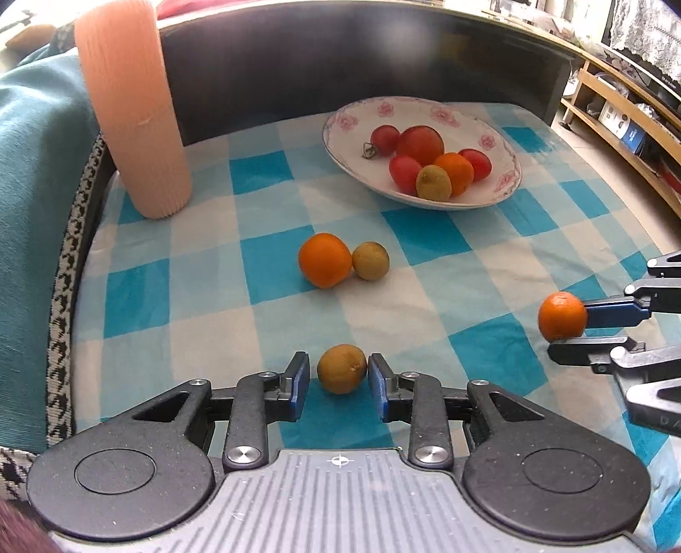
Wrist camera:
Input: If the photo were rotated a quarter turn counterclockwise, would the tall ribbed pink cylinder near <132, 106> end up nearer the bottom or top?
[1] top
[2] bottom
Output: 2
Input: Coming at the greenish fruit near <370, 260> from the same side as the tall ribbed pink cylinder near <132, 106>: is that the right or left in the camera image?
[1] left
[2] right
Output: 1
